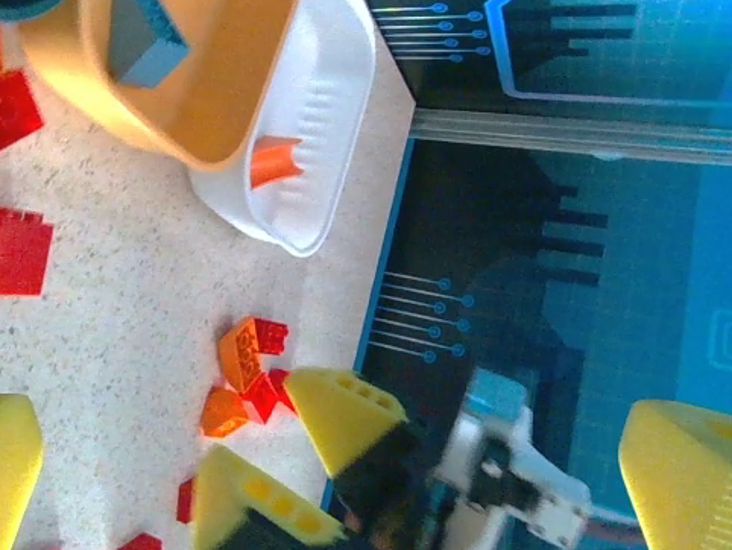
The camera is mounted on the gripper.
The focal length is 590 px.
required lateral move for the orange brick	Left.
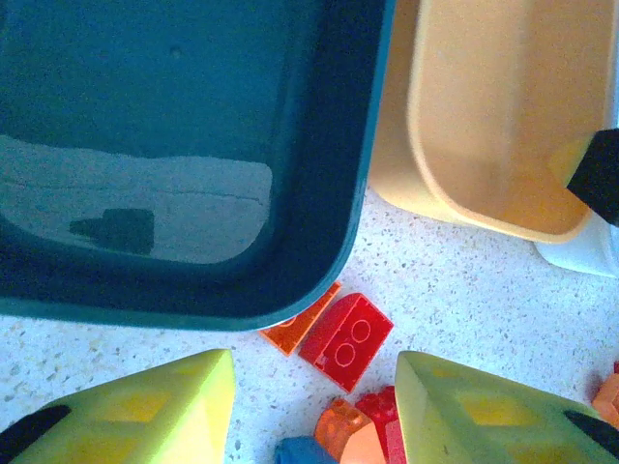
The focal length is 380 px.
required lateral move for the red brick	Right.
